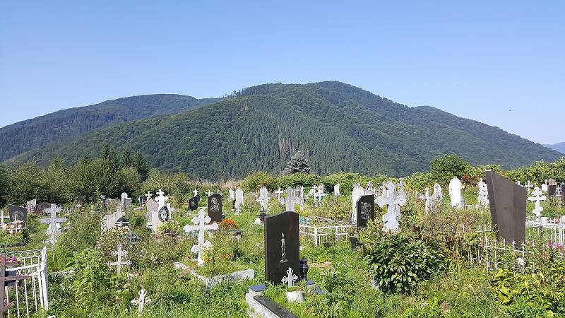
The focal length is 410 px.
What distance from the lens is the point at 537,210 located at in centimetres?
1619

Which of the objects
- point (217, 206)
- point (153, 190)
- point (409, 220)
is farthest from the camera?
point (153, 190)

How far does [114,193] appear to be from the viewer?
1323 inches

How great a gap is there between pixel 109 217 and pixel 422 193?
64.3 feet

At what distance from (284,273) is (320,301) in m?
2.16

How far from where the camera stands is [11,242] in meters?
15.6

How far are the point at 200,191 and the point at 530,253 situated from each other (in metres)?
34.0

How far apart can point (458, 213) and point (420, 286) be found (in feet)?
22.8

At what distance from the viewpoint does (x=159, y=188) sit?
120 feet

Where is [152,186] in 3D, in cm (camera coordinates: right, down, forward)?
(-1181, 253, 3675)

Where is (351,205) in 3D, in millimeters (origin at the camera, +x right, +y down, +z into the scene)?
(3475, 2335, 20469)

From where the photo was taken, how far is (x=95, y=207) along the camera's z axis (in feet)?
80.2

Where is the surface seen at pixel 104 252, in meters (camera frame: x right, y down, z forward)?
(-4.61, 2.42, 10.48)

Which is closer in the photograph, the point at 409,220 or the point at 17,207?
the point at 409,220

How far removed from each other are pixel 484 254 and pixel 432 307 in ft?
8.68

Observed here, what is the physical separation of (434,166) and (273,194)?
14.7 metres

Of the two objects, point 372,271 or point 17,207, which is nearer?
point 372,271

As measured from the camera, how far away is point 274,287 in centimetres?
818

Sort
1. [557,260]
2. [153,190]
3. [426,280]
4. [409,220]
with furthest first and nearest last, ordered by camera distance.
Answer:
[153,190], [409,220], [426,280], [557,260]

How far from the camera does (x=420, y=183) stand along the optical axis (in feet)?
114

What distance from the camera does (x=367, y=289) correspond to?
8297mm

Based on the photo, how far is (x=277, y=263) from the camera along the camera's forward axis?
8.72 m

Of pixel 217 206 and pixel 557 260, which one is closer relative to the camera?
pixel 557 260
